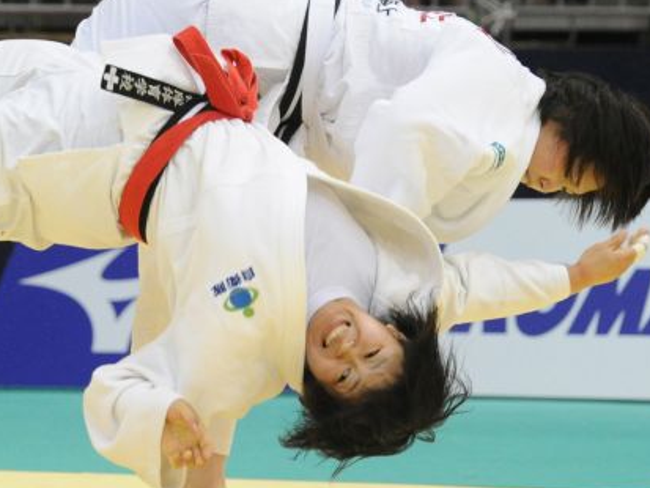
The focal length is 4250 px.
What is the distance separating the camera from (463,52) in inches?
309

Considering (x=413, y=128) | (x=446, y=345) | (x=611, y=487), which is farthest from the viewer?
(x=446, y=345)

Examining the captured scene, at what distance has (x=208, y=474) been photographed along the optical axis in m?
7.59

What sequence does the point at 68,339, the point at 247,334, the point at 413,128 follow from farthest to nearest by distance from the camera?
the point at 68,339, the point at 413,128, the point at 247,334

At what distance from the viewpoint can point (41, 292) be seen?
14.6m

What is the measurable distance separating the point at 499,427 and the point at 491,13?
4139mm

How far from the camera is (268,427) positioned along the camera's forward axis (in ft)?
40.0

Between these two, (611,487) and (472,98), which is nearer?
(472,98)

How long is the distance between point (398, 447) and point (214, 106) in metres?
0.76

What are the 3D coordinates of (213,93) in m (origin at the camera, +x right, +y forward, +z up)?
(-0.18, 6.87, 0.24)

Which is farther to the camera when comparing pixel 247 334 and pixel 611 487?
pixel 611 487

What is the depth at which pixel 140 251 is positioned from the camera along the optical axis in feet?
25.1

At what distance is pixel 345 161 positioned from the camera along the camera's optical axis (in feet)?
26.9

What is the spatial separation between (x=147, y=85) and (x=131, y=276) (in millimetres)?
7463

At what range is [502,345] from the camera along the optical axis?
13.5 metres

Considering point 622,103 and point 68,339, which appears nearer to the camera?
point 622,103

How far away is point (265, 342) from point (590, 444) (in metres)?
4.89

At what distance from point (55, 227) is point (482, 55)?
1.16 meters

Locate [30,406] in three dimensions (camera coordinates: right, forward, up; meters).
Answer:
(-0.93, 13.36, -0.51)

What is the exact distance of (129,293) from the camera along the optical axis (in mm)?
14297

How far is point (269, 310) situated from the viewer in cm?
631

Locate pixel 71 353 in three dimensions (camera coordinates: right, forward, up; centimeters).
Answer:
(-86, 1442, -37)

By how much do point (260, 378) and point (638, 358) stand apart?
22.7ft
